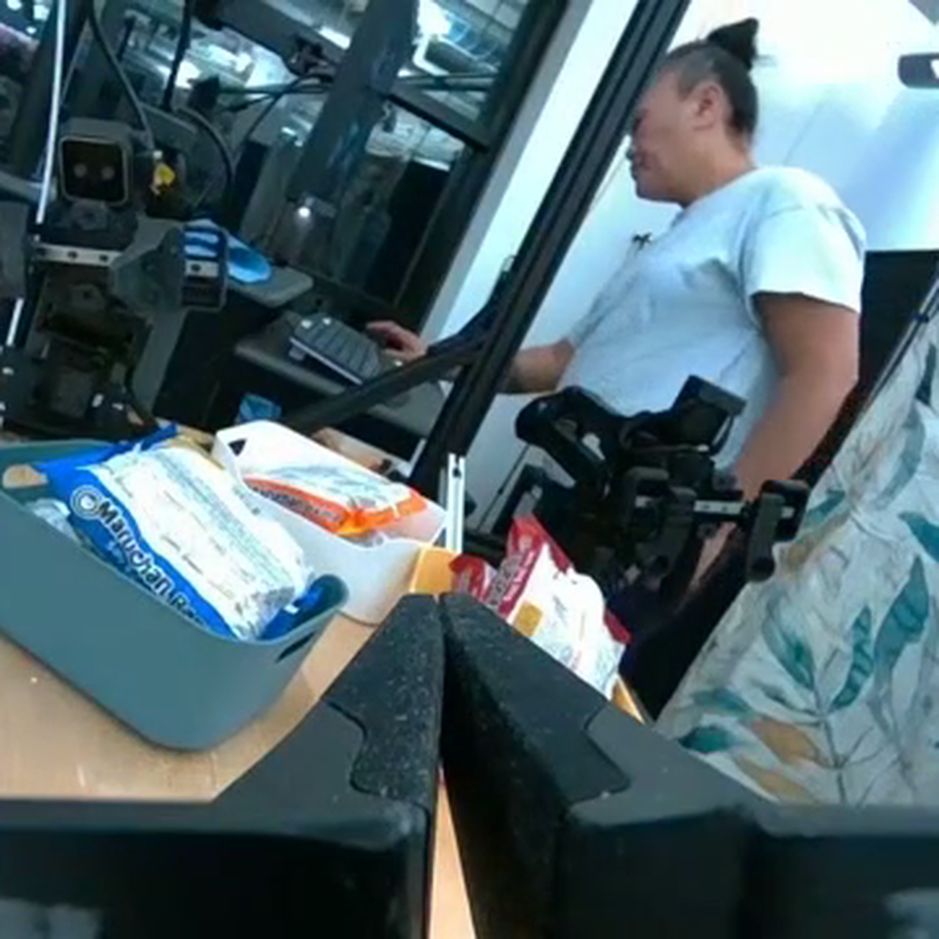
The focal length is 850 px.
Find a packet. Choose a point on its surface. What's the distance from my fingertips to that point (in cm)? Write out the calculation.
Where the fingertips would meet: pixel (430, 625), depth ≈ 11.0 cm
Packet: pixel (168, 520), depth ≈ 42.8 cm
Forward = object depth - fingertip depth = 42.8 - 11.0 = 31.8 cm
Right of the fingertips ≈ -10.3 cm
Down from the fingertips ≈ 0.3 cm
Total distance = sqrt(forward^2 + right^2 + down^2) = sqrt(31.8^2 + (-10.3)^2 + 0.3^2) = 33.4 cm
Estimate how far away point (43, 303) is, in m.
0.701
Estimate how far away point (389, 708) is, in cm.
7.2
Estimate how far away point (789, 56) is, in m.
2.741
